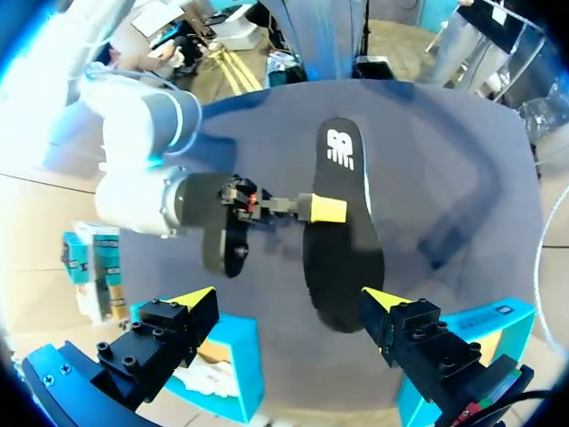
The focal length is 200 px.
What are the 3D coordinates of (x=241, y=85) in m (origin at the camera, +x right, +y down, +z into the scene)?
(-0.385, -1.120, 1.479)

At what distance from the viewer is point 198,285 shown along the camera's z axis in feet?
1.67

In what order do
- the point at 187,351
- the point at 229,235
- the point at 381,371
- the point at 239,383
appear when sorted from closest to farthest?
the point at 187,351 → the point at 229,235 → the point at 239,383 → the point at 381,371

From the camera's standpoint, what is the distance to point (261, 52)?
149.1 centimetres

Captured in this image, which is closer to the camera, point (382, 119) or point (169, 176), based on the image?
point (169, 176)

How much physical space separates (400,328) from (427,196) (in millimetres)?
437

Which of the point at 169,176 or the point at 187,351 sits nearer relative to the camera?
the point at 187,351

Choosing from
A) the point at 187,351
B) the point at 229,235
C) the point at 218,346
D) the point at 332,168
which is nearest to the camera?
the point at 187,351

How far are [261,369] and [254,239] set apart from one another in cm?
37.7

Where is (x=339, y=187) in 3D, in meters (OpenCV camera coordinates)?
(0.060, -0.028, 0.211)

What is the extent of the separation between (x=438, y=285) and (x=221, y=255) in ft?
1.54

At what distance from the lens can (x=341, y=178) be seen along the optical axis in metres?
0.21

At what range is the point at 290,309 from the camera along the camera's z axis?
43.6cm

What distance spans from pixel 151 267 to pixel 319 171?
65.8cm

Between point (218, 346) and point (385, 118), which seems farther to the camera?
point (218, 346)

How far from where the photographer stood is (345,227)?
0.20 m

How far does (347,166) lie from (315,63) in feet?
2.54

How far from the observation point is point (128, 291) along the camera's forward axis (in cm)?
61.2

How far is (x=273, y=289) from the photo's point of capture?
452mm

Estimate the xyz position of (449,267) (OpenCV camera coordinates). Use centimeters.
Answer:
(39.2, 12.7, 34.3)

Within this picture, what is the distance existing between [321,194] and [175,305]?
176 mm

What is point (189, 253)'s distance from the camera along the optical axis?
0.53 metres

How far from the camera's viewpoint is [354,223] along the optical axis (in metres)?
0.20
